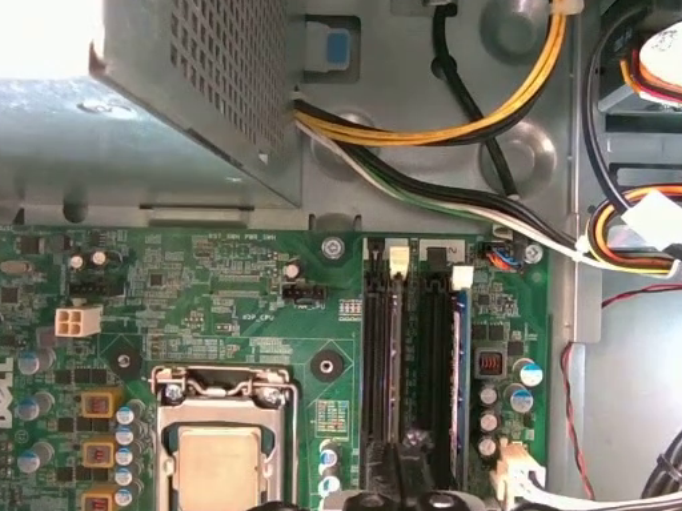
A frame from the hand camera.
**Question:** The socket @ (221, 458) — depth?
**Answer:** roughly 7.4 inches

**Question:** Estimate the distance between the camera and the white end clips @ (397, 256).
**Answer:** roughly 6.9 inches

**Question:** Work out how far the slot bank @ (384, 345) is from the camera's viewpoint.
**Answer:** roughly 7.3 inches

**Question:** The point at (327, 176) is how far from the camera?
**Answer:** roughly 8.0 inches

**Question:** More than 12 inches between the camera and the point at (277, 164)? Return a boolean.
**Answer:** false

